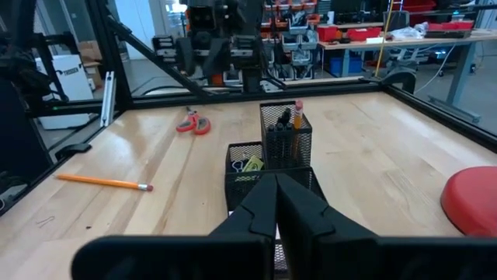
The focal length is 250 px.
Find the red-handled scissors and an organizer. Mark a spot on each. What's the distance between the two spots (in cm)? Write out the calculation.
Red-handled scissors: pixel (197, 123), depth ≈ 54.4 cm
Organizer: pixel (287, 144), depth ≈ 28.0 cm
Gap across the image ≈ 16.0 cm
Depth gap = 54.4 - 28.0 = 26.4 cm
Total distance = √(gap across the image² + depth gap²) = √(16.0² + 26.4²) = 30.9 cm
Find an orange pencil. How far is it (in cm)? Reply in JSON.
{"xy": [83, 179], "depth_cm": 38.5}
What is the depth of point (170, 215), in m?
0.310
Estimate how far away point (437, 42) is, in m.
1.935
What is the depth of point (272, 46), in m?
1.965
